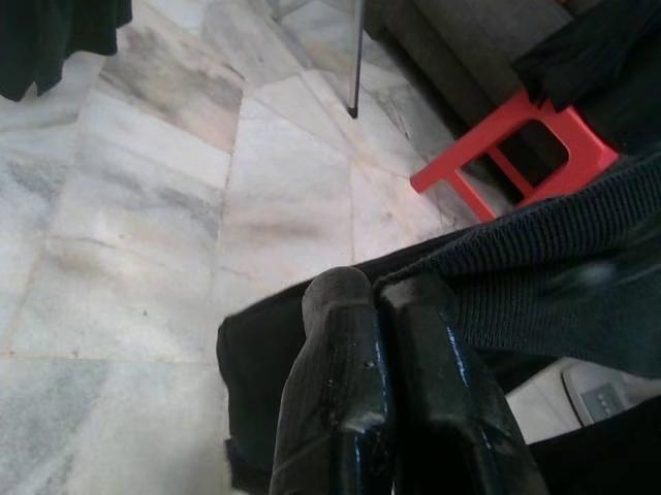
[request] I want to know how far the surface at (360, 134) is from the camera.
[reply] I'd estimate 1.240 meters.
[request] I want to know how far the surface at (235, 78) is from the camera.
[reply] I'd estimate 1.071 meters.
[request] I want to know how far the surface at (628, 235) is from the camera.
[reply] I'd estimate 0.091 meters.
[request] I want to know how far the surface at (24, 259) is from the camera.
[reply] I'd estimate 0.640 meters.
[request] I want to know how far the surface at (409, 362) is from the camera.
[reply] I'd estimate 0.065 meters.
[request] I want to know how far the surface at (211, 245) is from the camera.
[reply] I'd estimate 0.812 meters.
